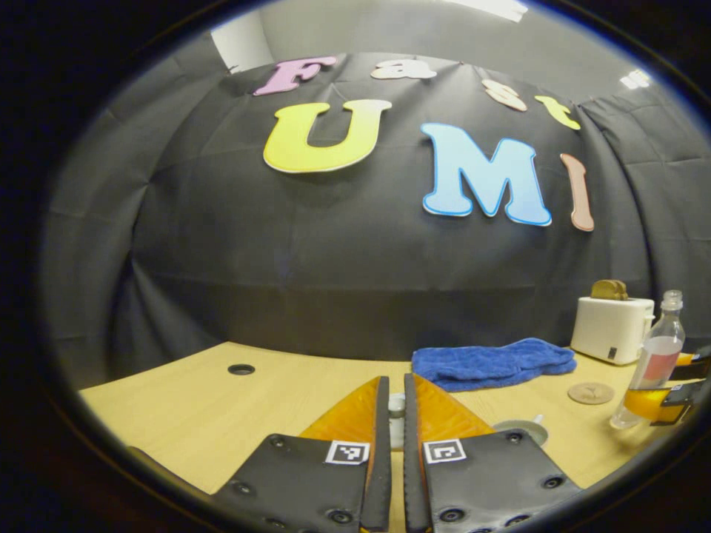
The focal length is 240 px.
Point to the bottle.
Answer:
(648, 363)

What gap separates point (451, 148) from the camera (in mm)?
529

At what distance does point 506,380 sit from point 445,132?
2.348 feet

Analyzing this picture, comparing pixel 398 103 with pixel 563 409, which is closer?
pixel 563 409

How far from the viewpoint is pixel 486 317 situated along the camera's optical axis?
1.632 ft

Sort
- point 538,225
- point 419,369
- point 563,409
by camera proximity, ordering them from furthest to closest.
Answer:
point 538,225 > point 419,369 > point 563,409

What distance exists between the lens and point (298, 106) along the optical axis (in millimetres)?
584

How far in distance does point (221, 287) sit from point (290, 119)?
58.1 cm

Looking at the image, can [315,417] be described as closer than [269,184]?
Yes

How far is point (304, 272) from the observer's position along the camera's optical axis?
537 millimetres

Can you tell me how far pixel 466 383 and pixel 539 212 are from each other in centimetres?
53.5

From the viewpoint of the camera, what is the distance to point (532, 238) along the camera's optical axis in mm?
490

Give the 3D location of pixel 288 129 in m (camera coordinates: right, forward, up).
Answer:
(-0.214, 0.568, 0.453)

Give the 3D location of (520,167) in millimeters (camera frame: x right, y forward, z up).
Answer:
(455, 501, 333)

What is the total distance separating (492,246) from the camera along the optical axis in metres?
0.502

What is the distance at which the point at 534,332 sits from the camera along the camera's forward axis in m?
0.479

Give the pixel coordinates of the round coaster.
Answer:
[590, 392]

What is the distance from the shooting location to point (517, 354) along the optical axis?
1.347ft

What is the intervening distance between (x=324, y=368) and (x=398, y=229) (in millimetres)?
384
